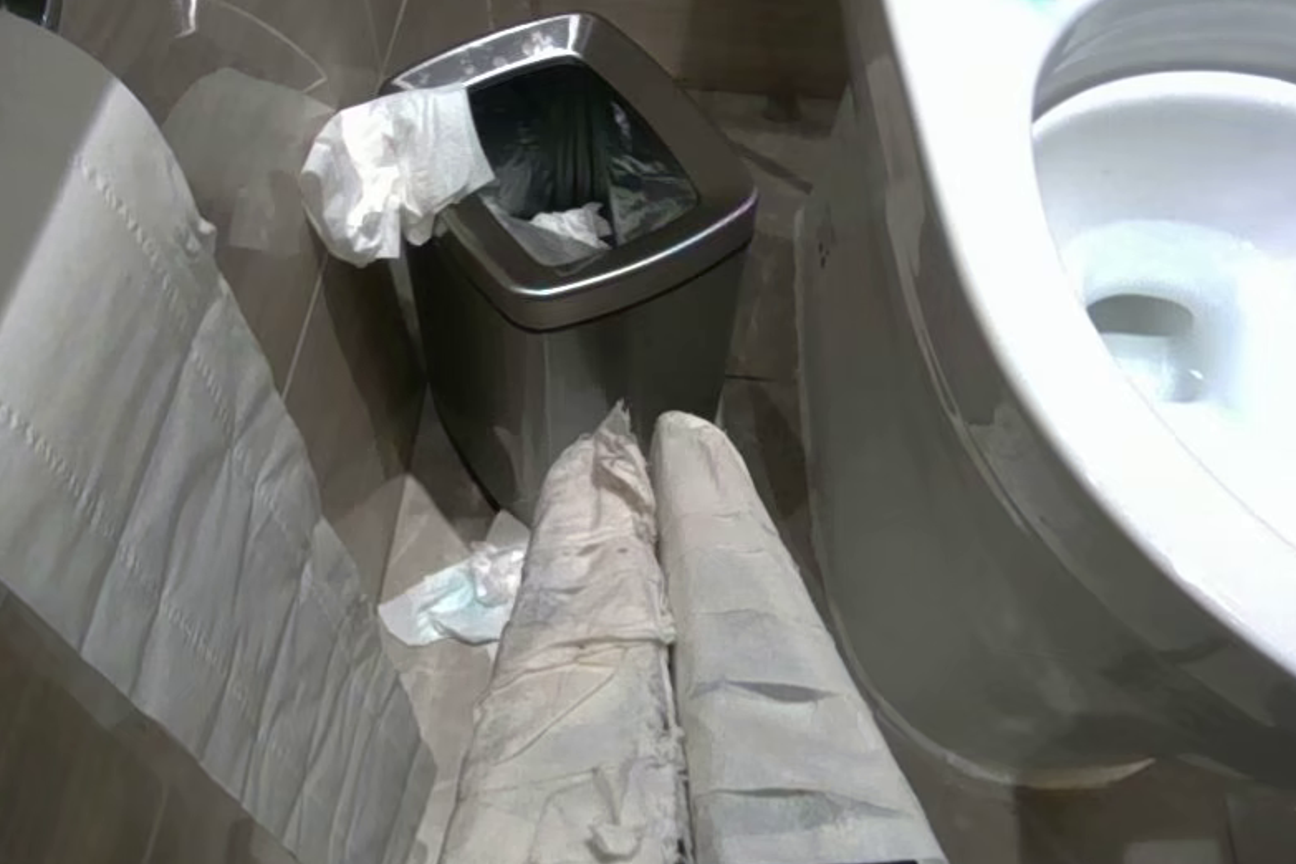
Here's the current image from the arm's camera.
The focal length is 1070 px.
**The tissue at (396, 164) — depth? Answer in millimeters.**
645 millimeters.

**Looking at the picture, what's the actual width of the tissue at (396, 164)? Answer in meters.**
0.11 meters.

